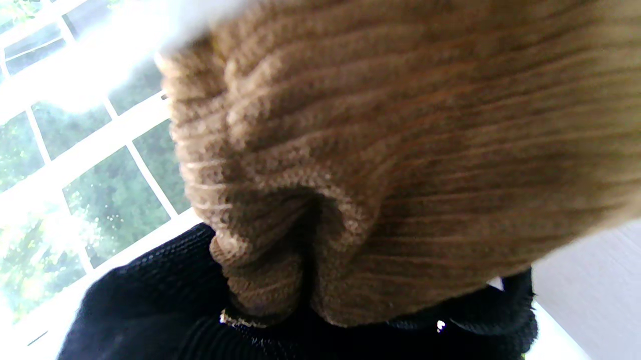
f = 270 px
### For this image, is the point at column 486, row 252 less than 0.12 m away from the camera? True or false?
True.

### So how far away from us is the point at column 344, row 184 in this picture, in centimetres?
About 4.9 cm from the camera.

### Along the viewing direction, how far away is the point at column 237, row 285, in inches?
Close to 2.4 in.

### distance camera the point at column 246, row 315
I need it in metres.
I'd estimate 0.064 m.

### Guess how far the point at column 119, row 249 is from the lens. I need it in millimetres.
Its depth is about 500 mm.

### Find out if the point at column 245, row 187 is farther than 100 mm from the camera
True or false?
False.

